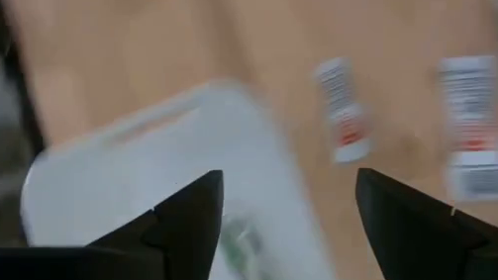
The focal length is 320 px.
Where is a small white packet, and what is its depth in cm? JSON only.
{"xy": [468, 74], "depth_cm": 18.2}
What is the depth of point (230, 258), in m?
0.22
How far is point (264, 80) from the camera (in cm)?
21.6
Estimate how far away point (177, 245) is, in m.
0.06
